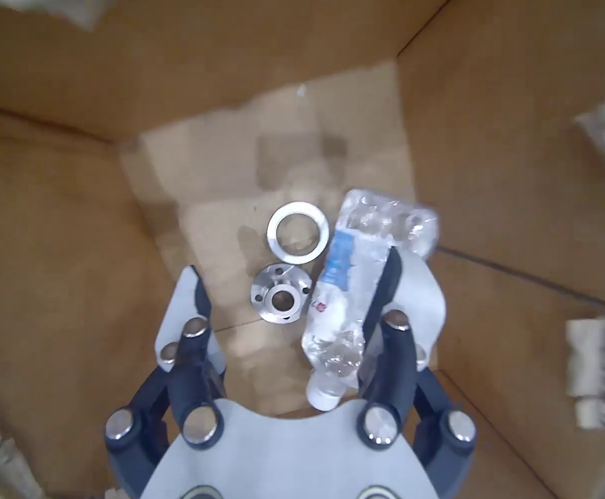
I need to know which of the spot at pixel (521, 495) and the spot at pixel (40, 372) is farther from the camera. spot at pixel (521, 495)
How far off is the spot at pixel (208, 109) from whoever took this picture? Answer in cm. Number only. 17.4
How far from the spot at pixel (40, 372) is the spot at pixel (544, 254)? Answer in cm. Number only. 22.4
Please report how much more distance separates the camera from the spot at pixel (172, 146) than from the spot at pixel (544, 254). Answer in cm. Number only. 7.6
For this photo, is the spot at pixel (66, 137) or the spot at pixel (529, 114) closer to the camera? spot at pixel (529, 114)
